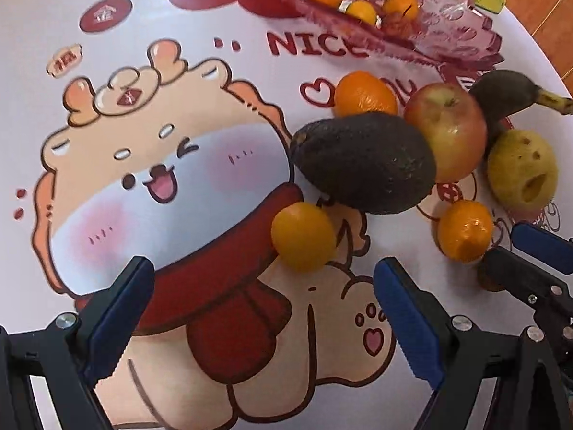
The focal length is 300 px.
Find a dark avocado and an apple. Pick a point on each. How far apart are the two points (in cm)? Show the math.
Dark avocado: at (372, 161), depth ≈ 13.7 cm
Apple: at (447, 115), depth ≈ 15.3 cm
Offset in the image plane ≈ 6.8 cm
Depth offset = 15.3 - 13.7 = 1.6 cm
Distance = √(offset in the image plane² + depth offset²) = √(6.8² + 1.6²) = 7.0 cm
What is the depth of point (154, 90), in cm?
19.3
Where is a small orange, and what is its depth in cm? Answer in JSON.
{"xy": [466, 226], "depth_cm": 14.6}
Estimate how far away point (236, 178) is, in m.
0.174
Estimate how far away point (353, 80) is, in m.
0.175
